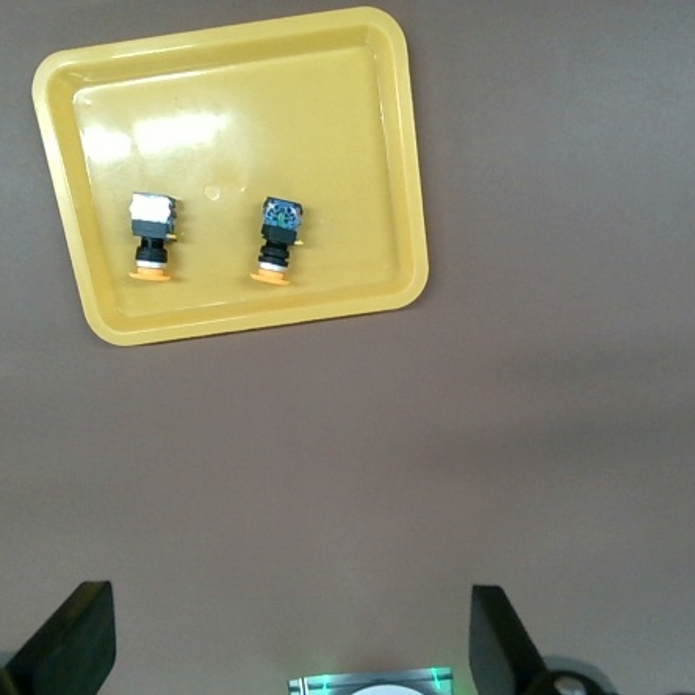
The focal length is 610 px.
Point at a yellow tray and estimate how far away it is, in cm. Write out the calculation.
Location: (226, 118)
Endpoints: (58, 203), (416, 152)
Size in pixels = √((416 - 58)² + (203 - 152)²) = 362 px
Physical size ≈ 33.8 cm
Distance from the camera = focal length × physical size / size in pixels = 610 × 33.8 / 362 = 57.0 cm
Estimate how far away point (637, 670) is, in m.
0.714
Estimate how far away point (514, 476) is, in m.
0.657
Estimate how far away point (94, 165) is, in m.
0.580
